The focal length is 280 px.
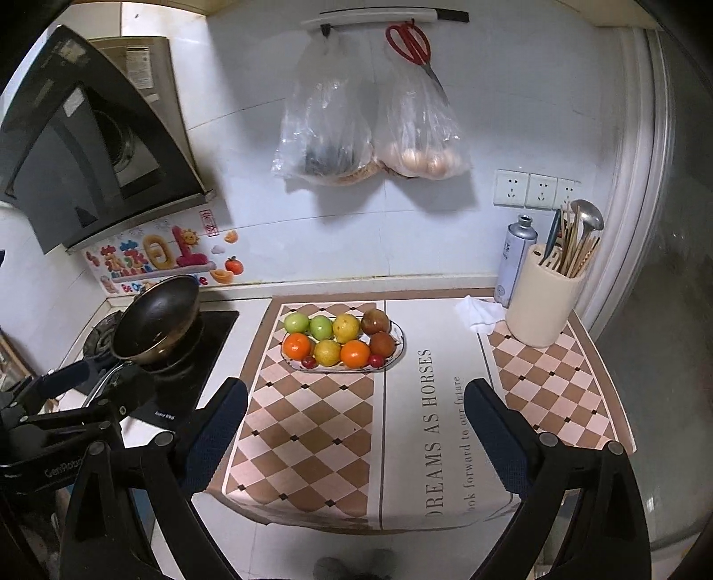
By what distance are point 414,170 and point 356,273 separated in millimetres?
350

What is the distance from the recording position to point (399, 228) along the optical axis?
645 mm

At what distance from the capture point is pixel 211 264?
74.8cm

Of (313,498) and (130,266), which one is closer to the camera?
(313,498)

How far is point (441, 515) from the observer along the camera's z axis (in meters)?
0.335

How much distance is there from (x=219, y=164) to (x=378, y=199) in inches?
15.58

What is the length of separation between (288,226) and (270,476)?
1.838 ft

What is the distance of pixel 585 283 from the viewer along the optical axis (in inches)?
22.30

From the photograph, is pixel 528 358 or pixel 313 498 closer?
pixel 313 498

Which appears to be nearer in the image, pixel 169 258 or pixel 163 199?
pixel 163 199

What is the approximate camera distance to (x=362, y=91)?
1.310ft

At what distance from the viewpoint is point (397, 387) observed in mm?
532

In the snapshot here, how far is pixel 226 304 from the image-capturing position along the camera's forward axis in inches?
31.58

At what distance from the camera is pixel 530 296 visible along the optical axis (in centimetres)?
50.2

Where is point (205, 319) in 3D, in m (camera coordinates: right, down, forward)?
(-0.453, 0.048, 0.751)

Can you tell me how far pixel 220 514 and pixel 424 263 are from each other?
80.1 centimetres

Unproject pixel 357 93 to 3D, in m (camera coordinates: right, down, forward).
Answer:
(0.005, -0.371, 0.385)

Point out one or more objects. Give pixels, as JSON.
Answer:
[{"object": "oval glass plate", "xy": [399, 342]}]
